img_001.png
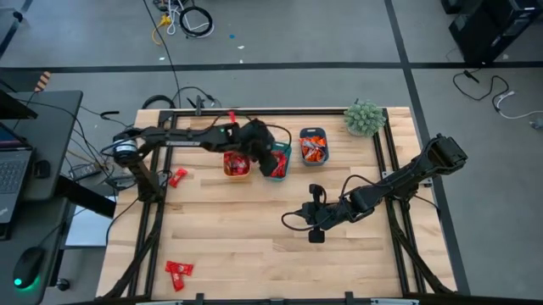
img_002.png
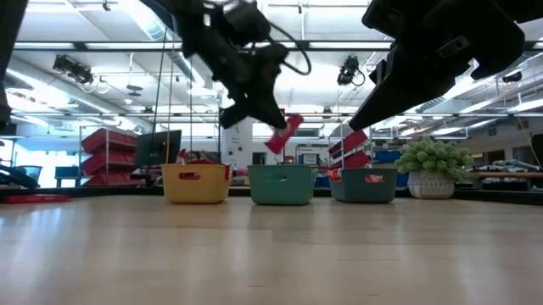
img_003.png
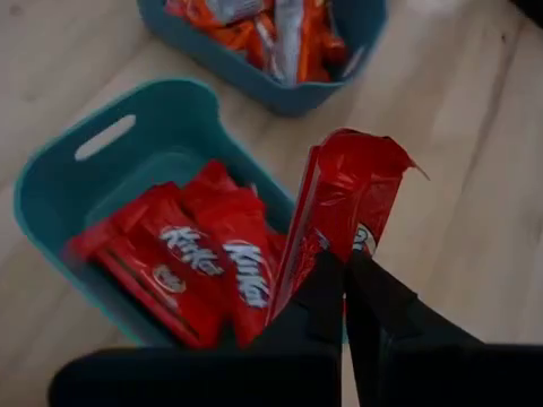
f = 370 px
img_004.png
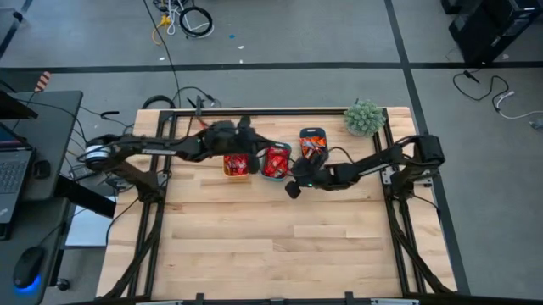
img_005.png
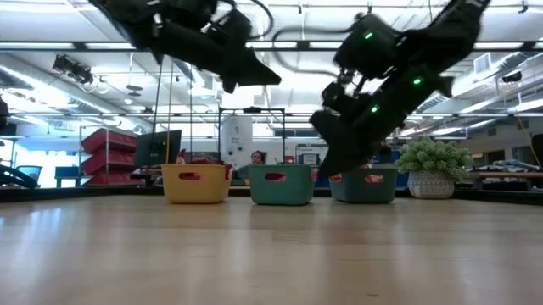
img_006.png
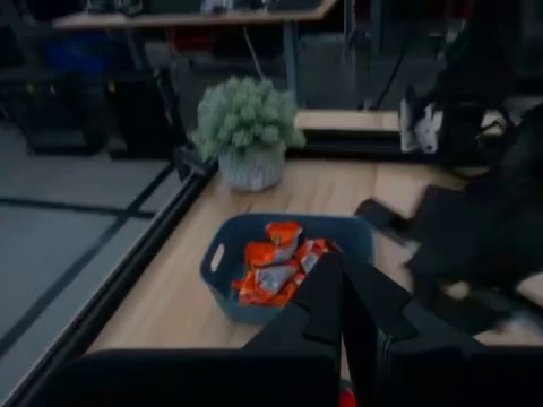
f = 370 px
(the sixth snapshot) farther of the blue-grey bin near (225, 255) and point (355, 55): Point (355, 55).
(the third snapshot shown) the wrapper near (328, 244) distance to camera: 0.105m.
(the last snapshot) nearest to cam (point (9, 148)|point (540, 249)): Point (540, 249).
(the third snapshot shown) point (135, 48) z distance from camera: 0.254m.
